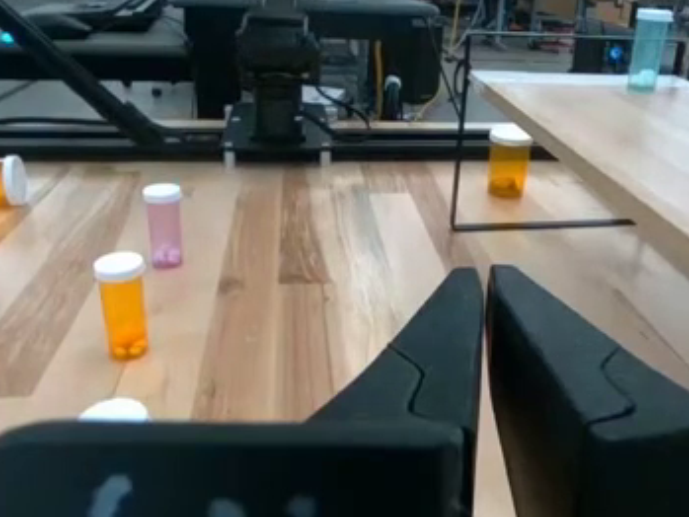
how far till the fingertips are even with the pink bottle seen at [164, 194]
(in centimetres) 34.2 cm ahead.
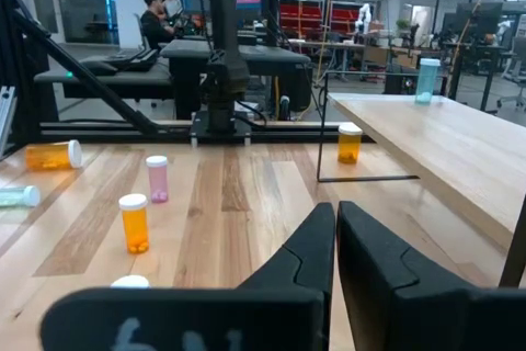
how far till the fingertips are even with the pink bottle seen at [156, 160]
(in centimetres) 34.4 cm ahead.
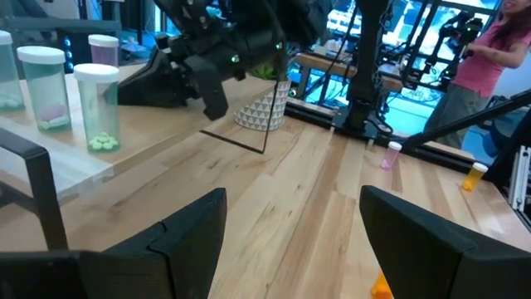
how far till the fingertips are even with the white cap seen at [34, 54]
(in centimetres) 10.7 cm ahead.
